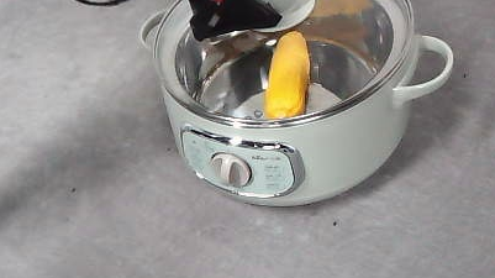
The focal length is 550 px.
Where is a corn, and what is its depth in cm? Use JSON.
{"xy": [288, 74], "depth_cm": 54.7}
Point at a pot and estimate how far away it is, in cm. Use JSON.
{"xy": [298, 153], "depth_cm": 48.7}
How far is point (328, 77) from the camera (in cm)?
60.4
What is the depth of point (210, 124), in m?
0.497
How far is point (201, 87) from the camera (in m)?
0.611
